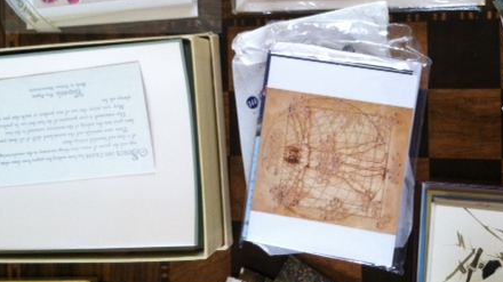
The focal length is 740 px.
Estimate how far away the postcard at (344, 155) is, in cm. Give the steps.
Edge pixels: (355, 53), (323, 257)
Physical size ≈ 15.1 cm
Size in the image = √((355 − 323)² + (257 − 53)²) = 206 px
Depth = focal length × physical size / size in the image = 740 × 15.1 / 206 = 54.2 cm
